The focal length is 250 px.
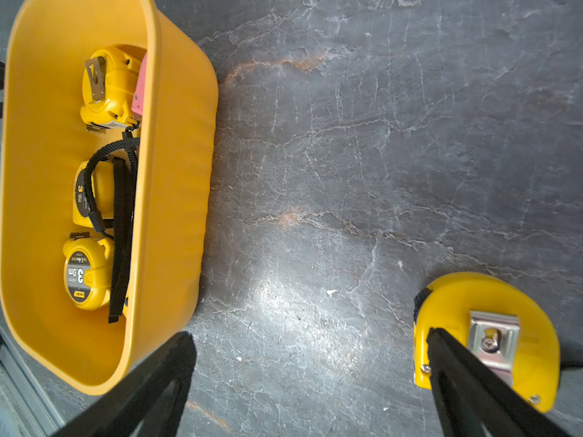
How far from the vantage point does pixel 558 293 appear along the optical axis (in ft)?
0.373

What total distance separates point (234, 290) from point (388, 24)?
0.660 ft

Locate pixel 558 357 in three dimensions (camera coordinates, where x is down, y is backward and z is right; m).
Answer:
(0.057, -0.100, 0.117)

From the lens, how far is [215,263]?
0.678ft

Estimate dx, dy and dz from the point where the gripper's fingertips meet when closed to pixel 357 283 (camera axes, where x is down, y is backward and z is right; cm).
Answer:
(-0.9, -6.0, 3.6)

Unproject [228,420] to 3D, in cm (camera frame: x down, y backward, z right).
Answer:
(15.2, -20.6, -5.0)

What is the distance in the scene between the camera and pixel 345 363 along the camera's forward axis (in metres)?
0.162

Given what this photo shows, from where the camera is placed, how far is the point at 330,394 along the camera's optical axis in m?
0.168

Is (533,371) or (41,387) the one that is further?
(41,387)

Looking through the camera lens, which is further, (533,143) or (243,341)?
(243,341)

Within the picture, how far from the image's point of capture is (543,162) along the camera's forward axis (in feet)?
0.374

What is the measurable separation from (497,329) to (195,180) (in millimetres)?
195

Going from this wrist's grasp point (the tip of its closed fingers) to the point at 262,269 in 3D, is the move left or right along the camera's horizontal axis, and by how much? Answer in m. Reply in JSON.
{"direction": "left", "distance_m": 0.029}

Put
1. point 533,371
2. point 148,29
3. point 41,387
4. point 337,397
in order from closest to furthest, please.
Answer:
point 533,371 → point 148,29 → point 337,397 → point 41,387

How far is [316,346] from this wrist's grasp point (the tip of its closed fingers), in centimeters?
8.2

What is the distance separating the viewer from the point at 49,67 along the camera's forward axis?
21.4 centimetres

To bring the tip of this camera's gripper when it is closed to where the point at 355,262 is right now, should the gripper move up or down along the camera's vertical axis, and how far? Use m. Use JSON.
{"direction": "up", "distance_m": 0.022}

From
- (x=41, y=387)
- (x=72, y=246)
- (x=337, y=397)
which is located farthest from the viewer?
(x=41, y=387)

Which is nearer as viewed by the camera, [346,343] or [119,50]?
[346,343]

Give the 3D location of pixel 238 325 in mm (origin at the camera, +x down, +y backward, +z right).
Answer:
(78, -198, -41)

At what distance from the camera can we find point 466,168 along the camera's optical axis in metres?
0.128

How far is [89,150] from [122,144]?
5.8 centimetres

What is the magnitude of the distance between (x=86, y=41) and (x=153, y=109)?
5.53 inches

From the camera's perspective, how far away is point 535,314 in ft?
0.335

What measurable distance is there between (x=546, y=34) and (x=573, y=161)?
6.1 cm

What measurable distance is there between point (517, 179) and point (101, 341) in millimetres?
299

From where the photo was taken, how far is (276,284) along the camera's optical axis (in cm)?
18.2
